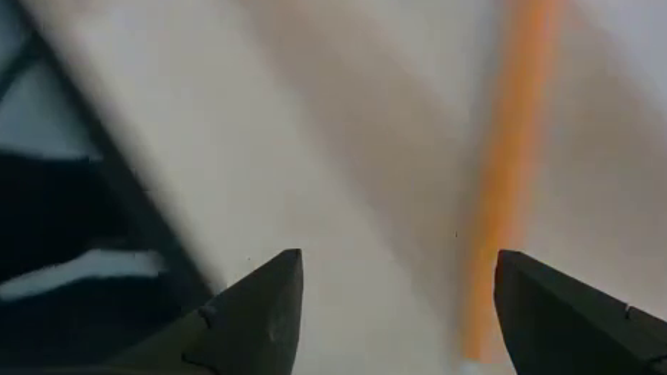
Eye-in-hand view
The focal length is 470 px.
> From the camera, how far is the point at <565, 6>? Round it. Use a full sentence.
Along the camera's viewing axis, the point at <565, 6> is 4 inches out.
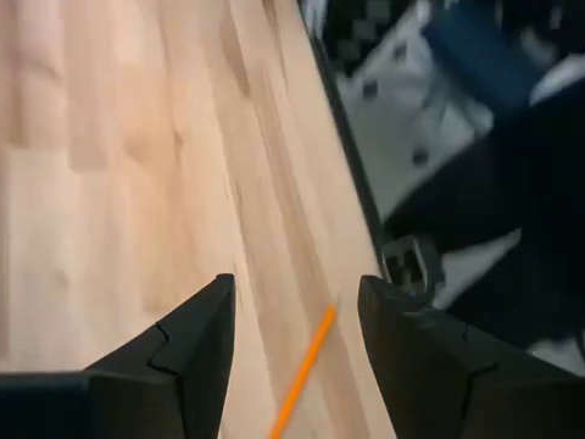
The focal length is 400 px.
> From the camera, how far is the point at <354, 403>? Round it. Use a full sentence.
Along the camera's viewing axis, the point at <354, 403> is 13 inches out.
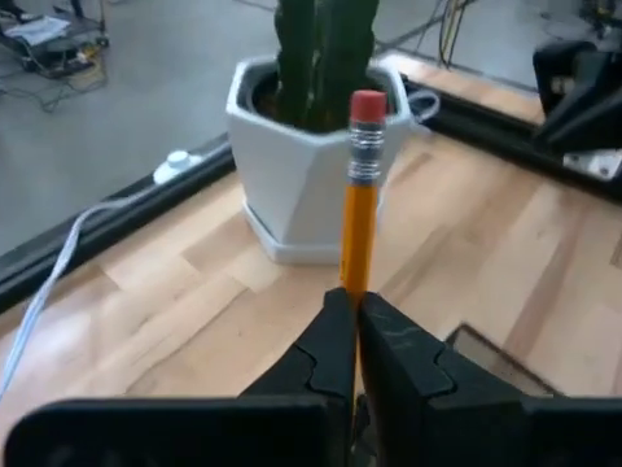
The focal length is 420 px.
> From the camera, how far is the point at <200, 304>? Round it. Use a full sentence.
Along the camera's viewing axis, the point at <200, 304> is 13 inches out.
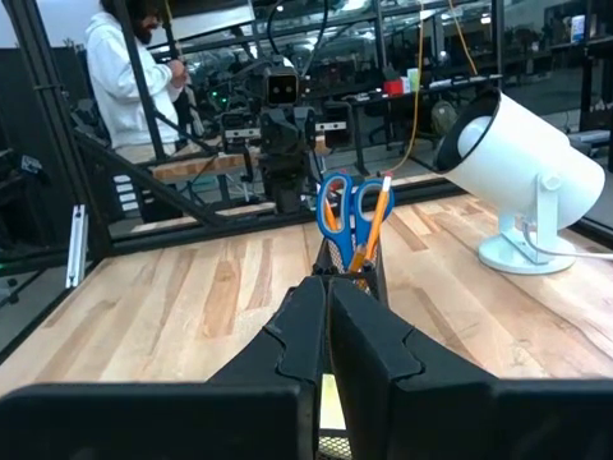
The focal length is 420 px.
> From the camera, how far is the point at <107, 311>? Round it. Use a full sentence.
Along the camera's viewing axis, the point at <107, 311> is 22 inches out.
